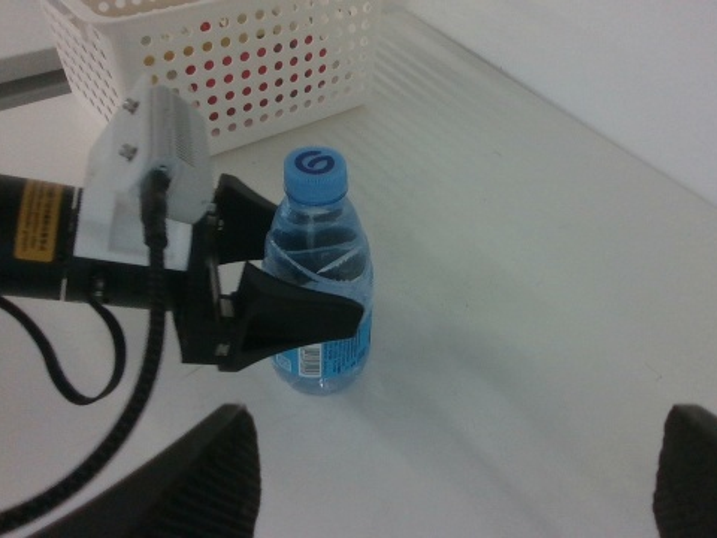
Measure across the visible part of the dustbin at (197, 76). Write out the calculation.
Actual span: about 27.0 cm
Endpoints: (66, 76), (366, 76)
Apparent span = 366 - 66 = 300 px
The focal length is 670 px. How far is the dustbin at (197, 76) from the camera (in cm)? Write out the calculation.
Distance = focal length * actual span / apparent span = 670 * 27.0 / 300 = 60.3 cm
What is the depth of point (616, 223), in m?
0.606
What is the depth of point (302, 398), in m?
0.437
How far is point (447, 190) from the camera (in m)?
0.615
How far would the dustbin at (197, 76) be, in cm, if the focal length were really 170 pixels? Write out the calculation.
Distance = focal length * actual span / apparent span = 170 * 27.0 / 300 = 15.3 cm
